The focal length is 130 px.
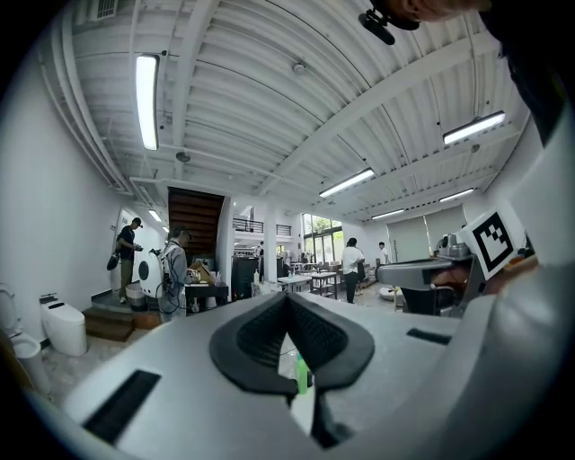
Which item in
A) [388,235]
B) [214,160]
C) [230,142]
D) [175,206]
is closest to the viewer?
[230,142]

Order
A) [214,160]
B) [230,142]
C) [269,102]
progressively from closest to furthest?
[269,102], [230,142], [214,160]

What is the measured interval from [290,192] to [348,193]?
149.4 cm

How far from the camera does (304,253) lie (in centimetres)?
452.0

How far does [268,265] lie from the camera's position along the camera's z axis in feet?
9.344

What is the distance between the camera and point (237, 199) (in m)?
2.972

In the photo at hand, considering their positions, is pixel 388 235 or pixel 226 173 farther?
pixel 388 235

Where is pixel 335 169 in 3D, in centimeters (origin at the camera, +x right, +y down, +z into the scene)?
(94.1, -113.8, 243.9)

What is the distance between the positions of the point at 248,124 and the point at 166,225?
13.970 ft

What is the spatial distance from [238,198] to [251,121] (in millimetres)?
1791

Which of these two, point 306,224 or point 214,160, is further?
point 306,224

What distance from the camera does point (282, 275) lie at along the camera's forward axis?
335.1 cm

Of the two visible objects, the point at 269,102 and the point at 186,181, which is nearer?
the point at 269,102

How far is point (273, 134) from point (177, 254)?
6.129ft

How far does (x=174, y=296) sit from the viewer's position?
1041 mm

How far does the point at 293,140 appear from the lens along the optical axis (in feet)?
5.793

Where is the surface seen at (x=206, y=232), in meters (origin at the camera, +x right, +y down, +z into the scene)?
(-2.241, 0.127, 3.433)

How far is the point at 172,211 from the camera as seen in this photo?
2.650m

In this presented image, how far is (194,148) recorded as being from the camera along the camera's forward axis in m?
1.674

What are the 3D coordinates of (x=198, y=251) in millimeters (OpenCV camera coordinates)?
(-2460, 649, 3333)

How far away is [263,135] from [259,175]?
101.5 cm

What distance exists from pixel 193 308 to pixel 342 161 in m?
3.592

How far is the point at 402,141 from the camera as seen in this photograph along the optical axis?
5.094 ft
